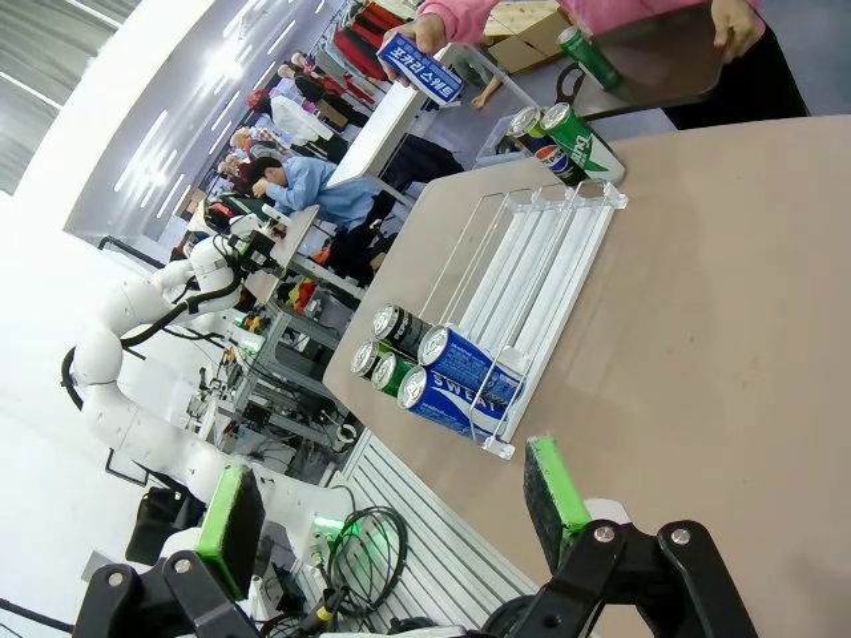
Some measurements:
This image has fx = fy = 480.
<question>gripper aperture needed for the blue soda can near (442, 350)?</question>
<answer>I'd say 4.6 centimetres.</answer>
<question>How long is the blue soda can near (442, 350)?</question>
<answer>Maybe 13.1 centimetres.</answer>
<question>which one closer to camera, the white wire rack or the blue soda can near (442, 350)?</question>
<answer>Pretty sure it's the blue soda can.</answer>
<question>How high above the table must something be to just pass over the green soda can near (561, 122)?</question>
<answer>Its top is 13.6 centimetres up.</answer>
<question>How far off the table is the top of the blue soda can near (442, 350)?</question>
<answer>It reaches 14.6 centimetres.</answer>
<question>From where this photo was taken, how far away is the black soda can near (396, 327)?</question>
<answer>66.5 centimetres, roughly.</answer>
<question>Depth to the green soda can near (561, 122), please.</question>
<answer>I'd say 57.4 centimetres.</answer>
